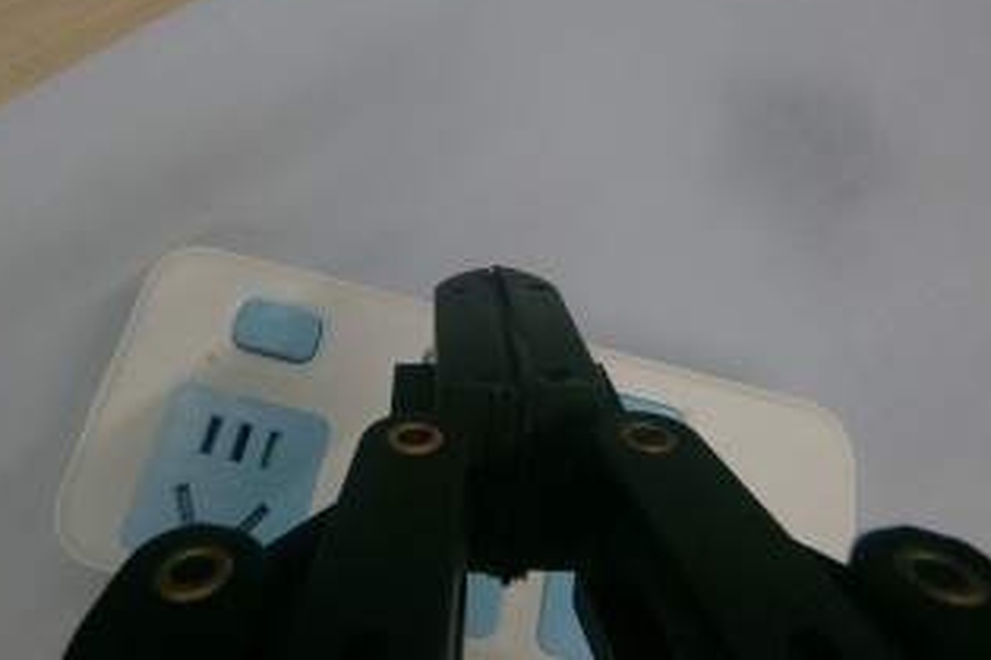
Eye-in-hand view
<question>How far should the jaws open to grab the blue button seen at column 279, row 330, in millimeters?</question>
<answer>11</answer>
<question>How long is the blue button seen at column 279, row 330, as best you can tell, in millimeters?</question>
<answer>19</answer>
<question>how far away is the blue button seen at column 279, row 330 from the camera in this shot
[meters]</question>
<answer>0.151</answer>
